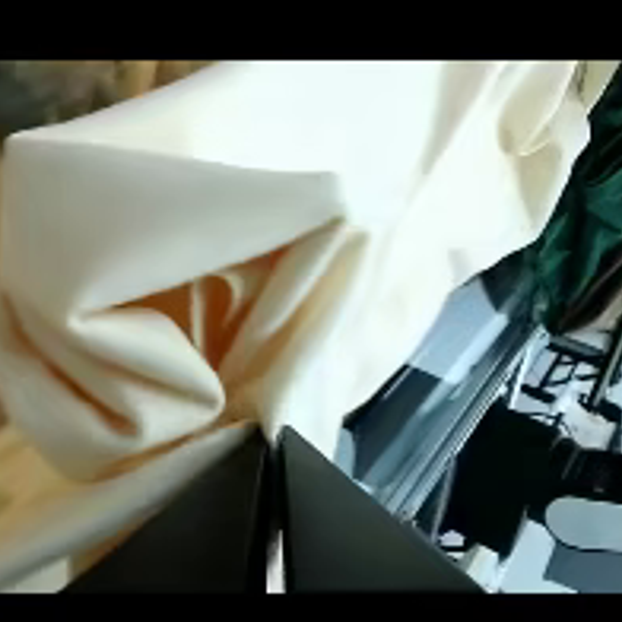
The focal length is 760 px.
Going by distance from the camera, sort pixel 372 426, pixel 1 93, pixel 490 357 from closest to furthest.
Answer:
pixel 1 93, pixel 372 426, pixel 490 357

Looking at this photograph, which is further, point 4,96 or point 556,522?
point 556,522

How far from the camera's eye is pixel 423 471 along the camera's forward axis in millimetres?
665

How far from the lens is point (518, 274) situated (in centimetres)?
75.0

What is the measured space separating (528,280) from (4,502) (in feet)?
2.15

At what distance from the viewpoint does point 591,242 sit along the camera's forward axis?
0.73 metres

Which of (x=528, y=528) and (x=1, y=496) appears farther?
(x=528, y=528)

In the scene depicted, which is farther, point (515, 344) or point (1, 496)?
point (515, 344)

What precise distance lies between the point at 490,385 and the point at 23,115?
2.133ft

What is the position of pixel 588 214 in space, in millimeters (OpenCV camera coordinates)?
(248, -86, 699)

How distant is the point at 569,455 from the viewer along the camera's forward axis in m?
0.71

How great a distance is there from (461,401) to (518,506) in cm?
10.8

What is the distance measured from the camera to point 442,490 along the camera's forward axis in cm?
70.9

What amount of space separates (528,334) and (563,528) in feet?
0.79

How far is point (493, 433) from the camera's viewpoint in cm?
73.0

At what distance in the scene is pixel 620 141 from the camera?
0.66m

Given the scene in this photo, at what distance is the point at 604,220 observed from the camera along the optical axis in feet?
2.33

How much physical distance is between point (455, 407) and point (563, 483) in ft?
0.38

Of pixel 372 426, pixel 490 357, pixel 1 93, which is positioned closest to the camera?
pixel 1 93

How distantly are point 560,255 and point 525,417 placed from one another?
161mm

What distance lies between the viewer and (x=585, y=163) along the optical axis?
2.194 ft

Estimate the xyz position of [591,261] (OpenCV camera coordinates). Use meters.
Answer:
(0.273, -0.048, 0.759)

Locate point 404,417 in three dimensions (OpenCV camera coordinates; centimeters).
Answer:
(7.2, 8.2, 58.6)
